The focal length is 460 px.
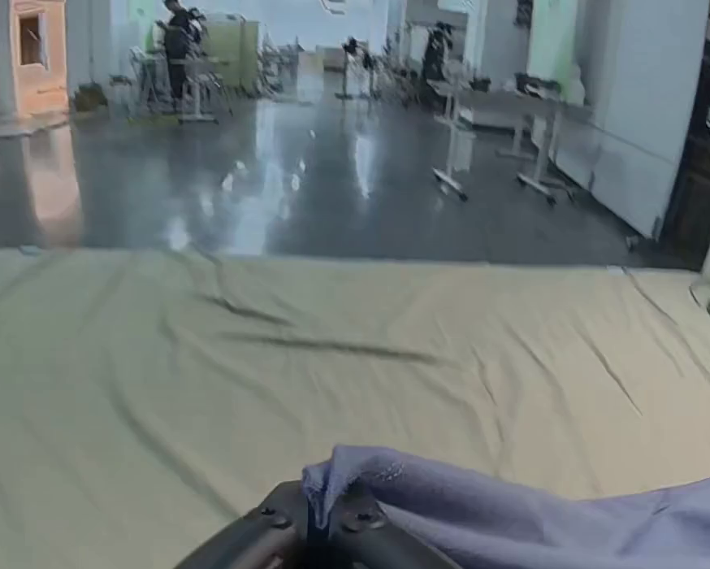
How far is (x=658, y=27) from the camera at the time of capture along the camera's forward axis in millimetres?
2354

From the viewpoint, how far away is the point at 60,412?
500mm

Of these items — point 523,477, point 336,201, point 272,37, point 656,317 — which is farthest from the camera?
point 272,37

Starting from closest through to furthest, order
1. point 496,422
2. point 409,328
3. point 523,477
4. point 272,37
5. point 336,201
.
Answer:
point 523,477 → point 496,422 → point 409,328 → point 336,201 → point 272,37

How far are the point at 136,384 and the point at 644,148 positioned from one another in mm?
3286

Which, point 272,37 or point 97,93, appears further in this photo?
point 272,37

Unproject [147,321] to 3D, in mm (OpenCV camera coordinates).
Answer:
(-339, 60, 705)

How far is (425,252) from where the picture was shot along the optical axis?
2276mm

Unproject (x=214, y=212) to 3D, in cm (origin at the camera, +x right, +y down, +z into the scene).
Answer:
(-81.0, -41.9, 257.7)

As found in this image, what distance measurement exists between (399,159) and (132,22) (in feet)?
16.18

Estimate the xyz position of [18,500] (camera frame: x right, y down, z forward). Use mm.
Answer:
(-362, 235, 376)

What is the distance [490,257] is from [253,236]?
1.21 metres

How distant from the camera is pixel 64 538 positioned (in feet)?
1.16

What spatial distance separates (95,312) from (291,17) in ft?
22.48

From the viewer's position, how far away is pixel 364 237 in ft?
7.81

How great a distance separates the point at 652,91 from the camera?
2.52m

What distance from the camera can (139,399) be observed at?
0.55 m

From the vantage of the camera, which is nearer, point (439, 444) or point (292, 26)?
point (439, 444)

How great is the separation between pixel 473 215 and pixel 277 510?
2904mm

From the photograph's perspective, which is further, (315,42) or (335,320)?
(315,42)

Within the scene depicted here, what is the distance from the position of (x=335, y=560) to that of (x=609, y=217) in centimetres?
368.5

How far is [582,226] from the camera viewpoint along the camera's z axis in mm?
2891

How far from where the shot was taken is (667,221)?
8.298ft
